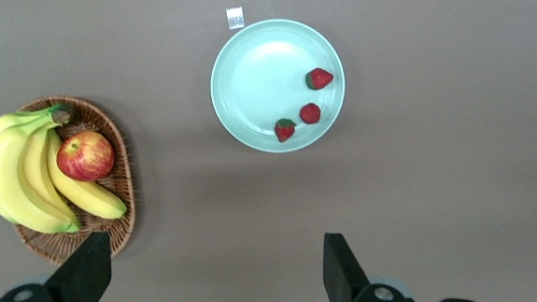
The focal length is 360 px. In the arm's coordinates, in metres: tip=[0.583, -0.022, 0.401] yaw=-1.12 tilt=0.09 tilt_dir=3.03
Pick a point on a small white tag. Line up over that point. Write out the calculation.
Small white tag: at (234, 18)
Going straight down, the gripper lands at: (246, 102)
Error right in the image ≈ -0.016 m
Error up in the image ≈ 0.128 m
Image right, in the arm's axes = (cos(yaw), sin(yaw)) = (cos(-1.12), sin(-1.12)) = (0.436, -0.900)
Image up, in the arm's axes = (-sin(yaw), cos(yaw)) = (0.900, 0.436)
Move = error right * image right + error up * image up = -0.016 * (0.436, -0.900) + 0.128 * (0.900, 0.436) = (0.108, 0.070) m
New position = tip + move = (0.583, -0.022) + (0.108, 0.070) = (0.691, 0.048) m
Distance to move = sqrt(0.108^2 + 0.070^2) = 0.129 m
Lined up already (within 0.02 m)? 0.129 >= 0.02, so no
